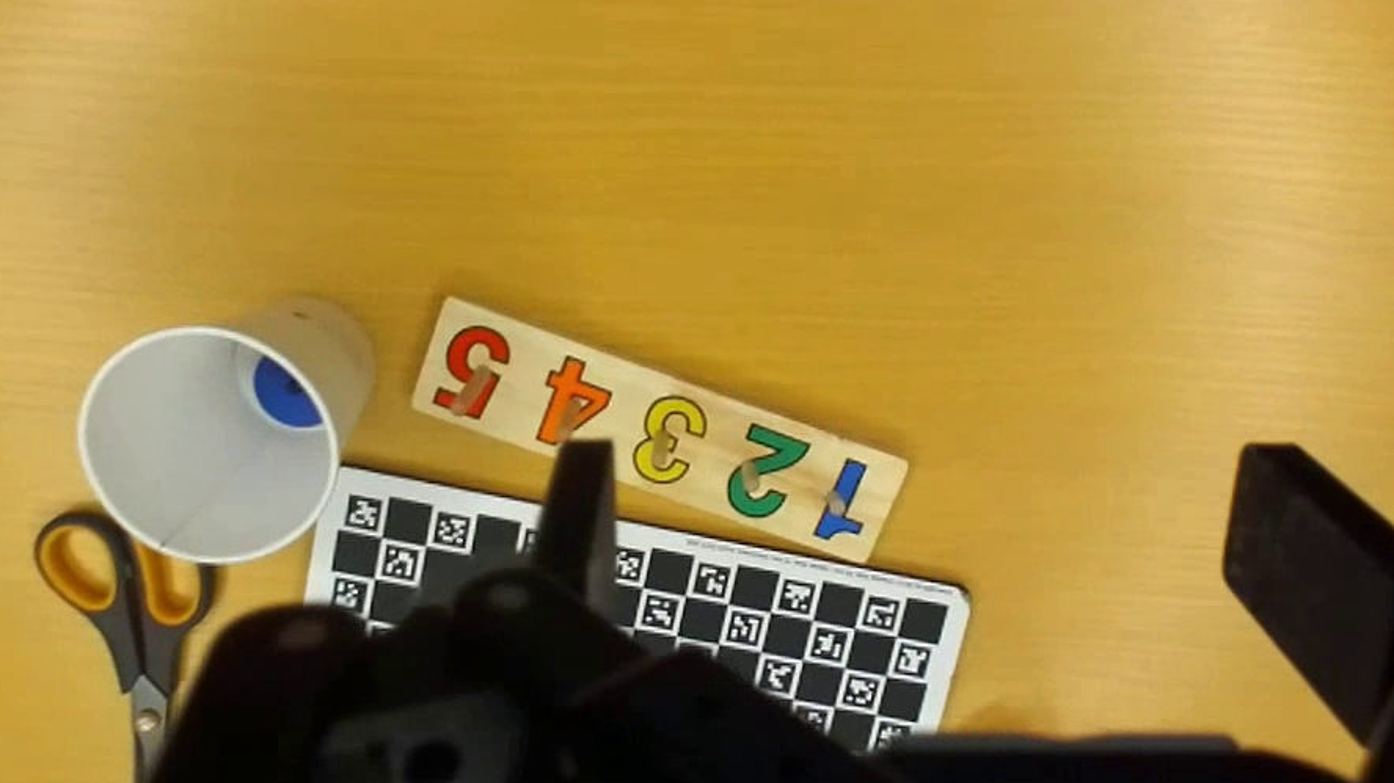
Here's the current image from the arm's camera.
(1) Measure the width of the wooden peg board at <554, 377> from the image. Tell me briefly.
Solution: The width of the wooden peg board at <554, 377> is 5.1 cm.
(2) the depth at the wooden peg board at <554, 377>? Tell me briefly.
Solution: Along the camera's viewing axis, the wooden peg board at <554, 377> is 49.6 cm out.
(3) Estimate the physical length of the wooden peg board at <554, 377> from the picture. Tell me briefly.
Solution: The span of the wooden peg board at <554, 377> along its longest direction is 21.2 cm.
